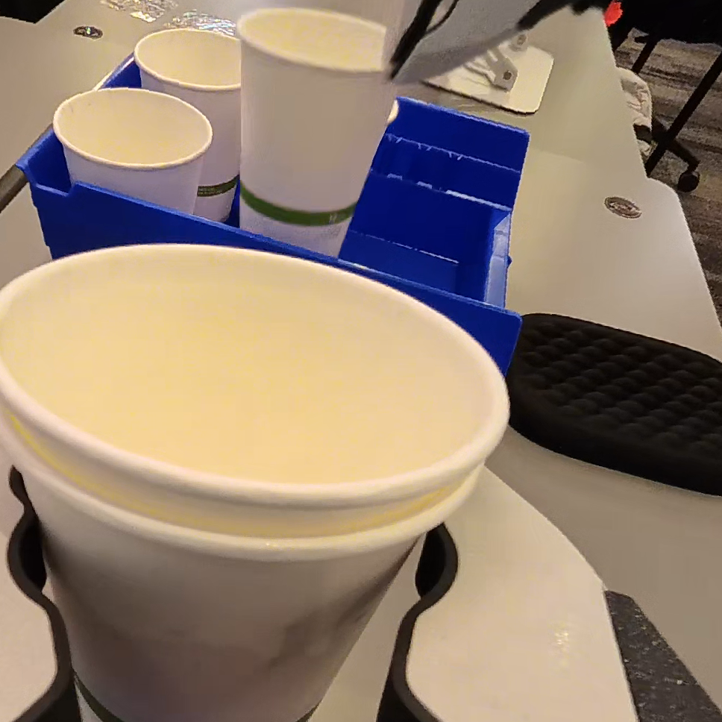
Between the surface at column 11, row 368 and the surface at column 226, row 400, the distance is 2.3 in.
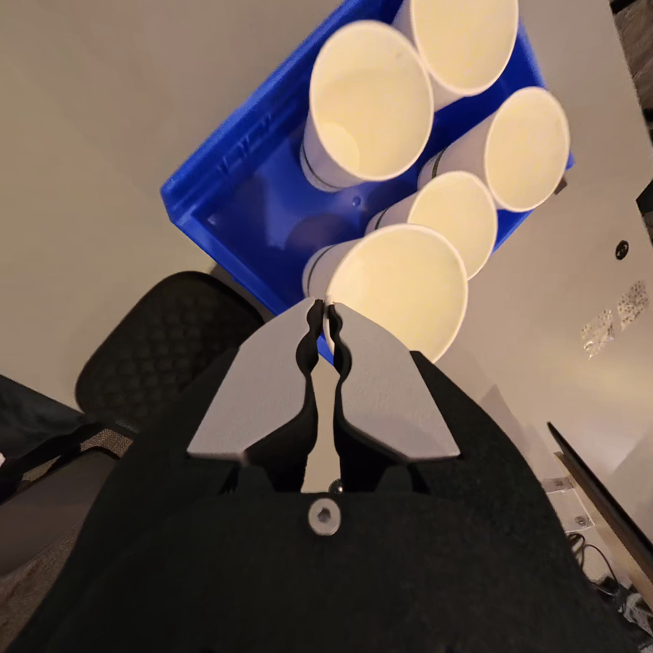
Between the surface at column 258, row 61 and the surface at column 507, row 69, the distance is 8.5 in.
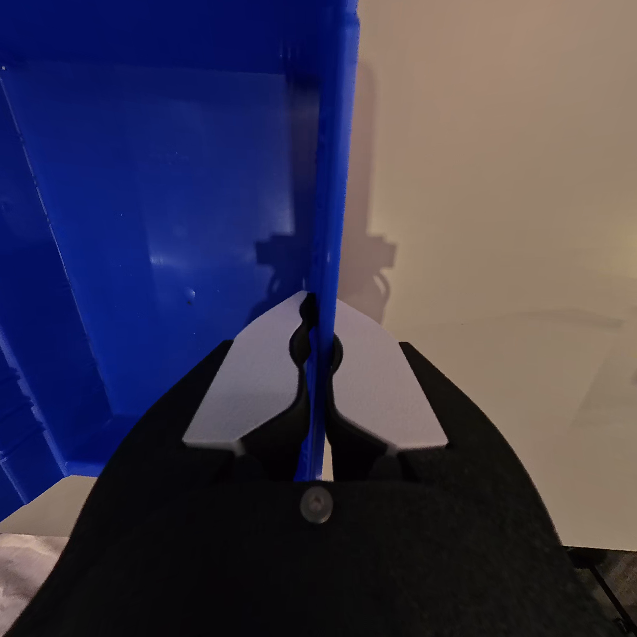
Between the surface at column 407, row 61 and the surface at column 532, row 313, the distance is 7.0 in.
